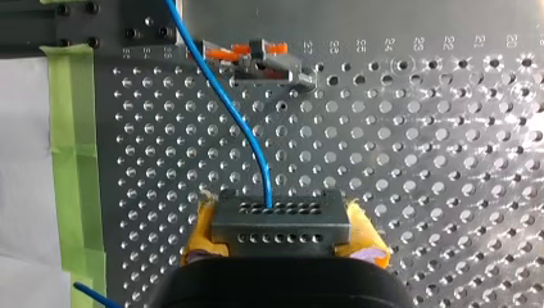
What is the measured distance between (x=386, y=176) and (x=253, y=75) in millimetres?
153

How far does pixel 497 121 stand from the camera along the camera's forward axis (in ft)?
0.894

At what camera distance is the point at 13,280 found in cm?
41.1

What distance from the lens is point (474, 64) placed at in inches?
10.69

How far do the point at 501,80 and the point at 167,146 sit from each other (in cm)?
26.4

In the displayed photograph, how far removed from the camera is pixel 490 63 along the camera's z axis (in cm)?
26.9

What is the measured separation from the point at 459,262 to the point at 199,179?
0.714 ft

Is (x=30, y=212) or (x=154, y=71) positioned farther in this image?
(x=30, y=212)

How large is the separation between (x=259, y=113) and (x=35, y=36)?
0.762ft

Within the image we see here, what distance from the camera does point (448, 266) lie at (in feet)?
0.963

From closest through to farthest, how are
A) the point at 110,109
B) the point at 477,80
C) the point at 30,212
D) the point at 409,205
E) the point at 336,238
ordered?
the point at 336,238
the point at 477,80
the point at 409,205
the point at 110,109
the point at 30,212

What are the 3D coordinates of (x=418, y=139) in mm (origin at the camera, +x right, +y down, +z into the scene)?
(108, -19, 287)

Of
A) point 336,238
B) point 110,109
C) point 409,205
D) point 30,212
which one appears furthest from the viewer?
point 30,212

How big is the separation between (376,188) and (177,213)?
0.571ft

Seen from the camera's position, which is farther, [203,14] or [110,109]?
[110,109]

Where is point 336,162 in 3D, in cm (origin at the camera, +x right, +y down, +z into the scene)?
(5.0, -0.2, 30.4)

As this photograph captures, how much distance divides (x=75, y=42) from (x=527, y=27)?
36.2 cm

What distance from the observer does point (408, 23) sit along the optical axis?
279 millimetres

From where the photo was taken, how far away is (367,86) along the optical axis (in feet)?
0.955

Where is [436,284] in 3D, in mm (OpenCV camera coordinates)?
(125, 92, 297)

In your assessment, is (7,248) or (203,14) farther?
(7,248)

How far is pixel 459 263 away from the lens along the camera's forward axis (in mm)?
291

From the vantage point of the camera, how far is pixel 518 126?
0.269 meters
